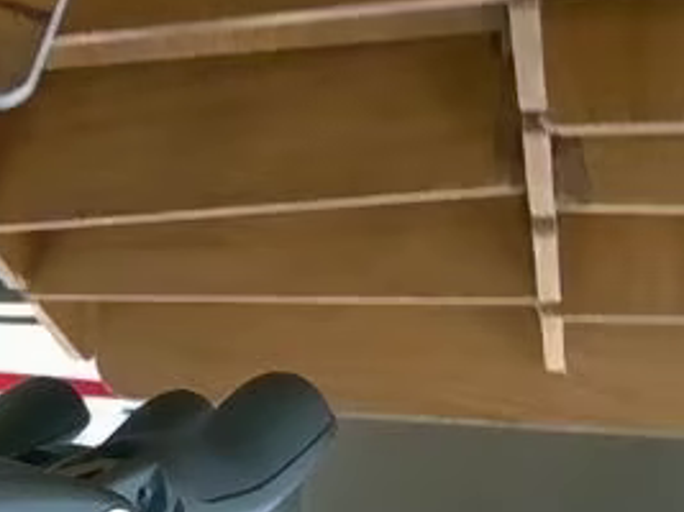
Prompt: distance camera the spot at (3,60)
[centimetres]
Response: About 10.9 cm.

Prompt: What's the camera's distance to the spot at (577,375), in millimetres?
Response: About 227 mm.

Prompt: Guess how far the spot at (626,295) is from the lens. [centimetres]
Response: About 20.2 cm.

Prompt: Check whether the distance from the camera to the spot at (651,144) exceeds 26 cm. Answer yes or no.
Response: No.

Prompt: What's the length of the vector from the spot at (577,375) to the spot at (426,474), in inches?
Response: About 4.2 in.

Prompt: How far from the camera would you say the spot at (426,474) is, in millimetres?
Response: About 326 mm.

